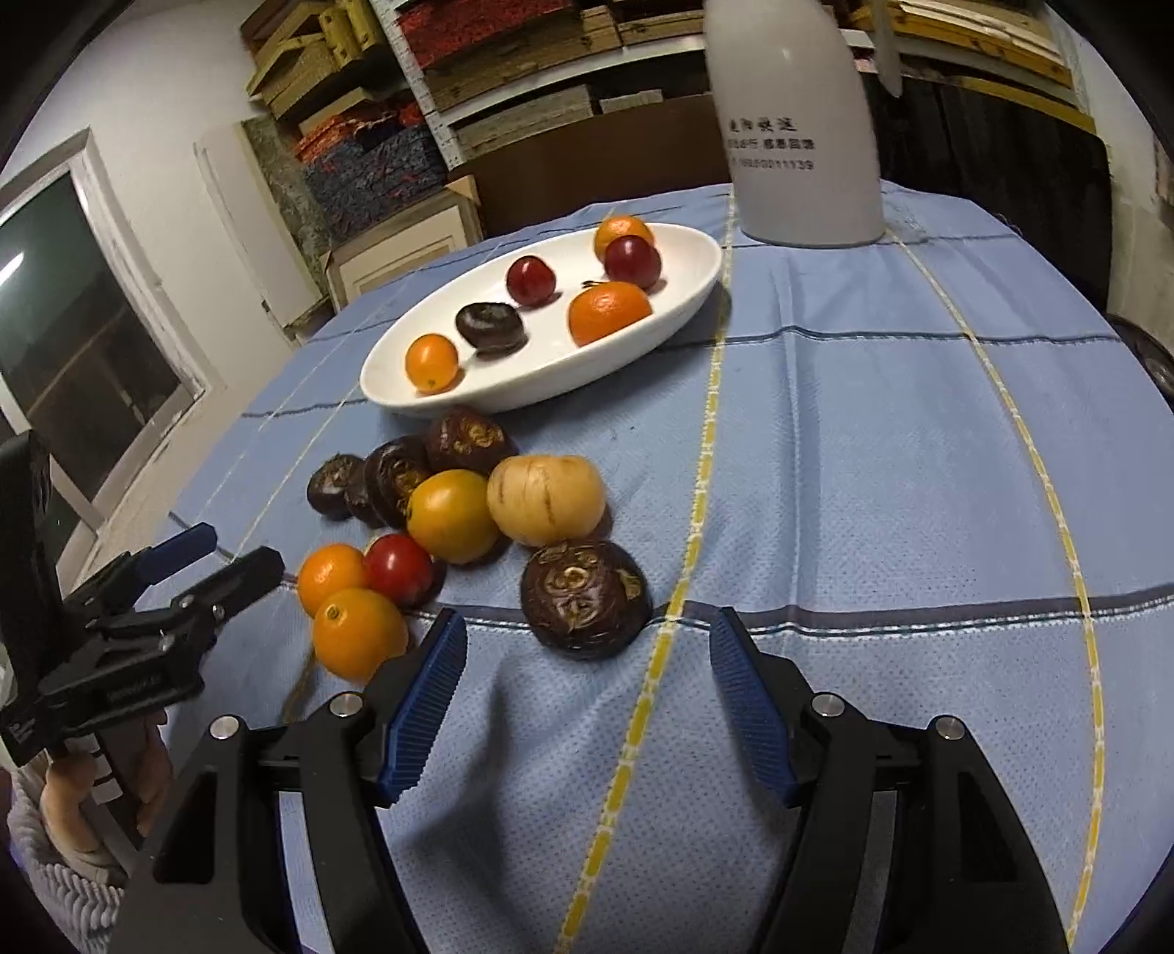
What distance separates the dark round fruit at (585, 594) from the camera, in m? 0.131 m
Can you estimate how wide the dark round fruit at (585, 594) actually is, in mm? 39 mm
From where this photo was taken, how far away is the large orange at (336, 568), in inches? 6.4 in
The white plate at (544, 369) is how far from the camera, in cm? 19.0 cm
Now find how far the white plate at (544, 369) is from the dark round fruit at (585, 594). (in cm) 10.4 cm
